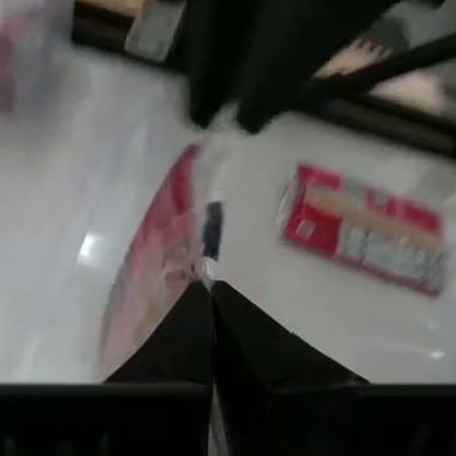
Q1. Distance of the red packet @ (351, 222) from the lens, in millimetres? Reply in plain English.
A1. The red packet @ (351, 222) appears at a camera distance of 396 mm.

